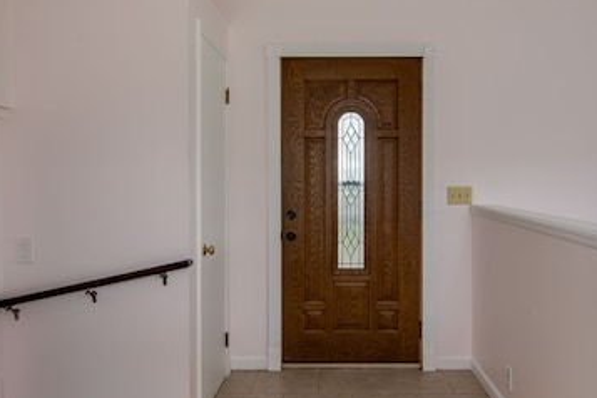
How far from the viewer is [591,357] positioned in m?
1.60

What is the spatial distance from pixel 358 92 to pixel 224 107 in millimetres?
890

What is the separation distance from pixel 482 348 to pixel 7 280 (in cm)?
269

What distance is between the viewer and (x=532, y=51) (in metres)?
3.05

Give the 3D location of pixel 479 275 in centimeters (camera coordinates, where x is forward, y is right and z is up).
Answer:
(300, 118, -49)

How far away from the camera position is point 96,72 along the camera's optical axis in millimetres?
2395

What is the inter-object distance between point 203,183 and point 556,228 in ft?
5.72

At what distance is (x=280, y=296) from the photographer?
3.23 m

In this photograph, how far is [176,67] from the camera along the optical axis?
237 cm

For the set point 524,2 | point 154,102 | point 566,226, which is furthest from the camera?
point 524,2

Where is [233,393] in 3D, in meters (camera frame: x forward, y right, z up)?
(2.94, -0.38, -1.18)

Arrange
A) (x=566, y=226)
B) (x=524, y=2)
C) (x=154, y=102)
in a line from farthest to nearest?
(x=524, y=2) > (x=154, y=102) > (x=566, y=226)

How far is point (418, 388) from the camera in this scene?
290cm

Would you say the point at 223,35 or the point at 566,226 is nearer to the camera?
the point at 566,226

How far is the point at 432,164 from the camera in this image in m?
3.10

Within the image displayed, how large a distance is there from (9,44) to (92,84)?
0.43 meters

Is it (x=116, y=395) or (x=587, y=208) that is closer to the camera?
(x=116, y=395)

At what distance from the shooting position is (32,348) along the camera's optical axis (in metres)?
2.49

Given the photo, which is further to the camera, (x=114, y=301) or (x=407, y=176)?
(x=407, y=176)

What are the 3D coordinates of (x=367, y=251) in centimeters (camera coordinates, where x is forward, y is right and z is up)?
(322, 48, -36)

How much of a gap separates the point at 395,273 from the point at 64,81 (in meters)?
2.25

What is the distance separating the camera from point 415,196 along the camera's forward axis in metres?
3.15

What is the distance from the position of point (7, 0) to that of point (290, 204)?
186 centimetres
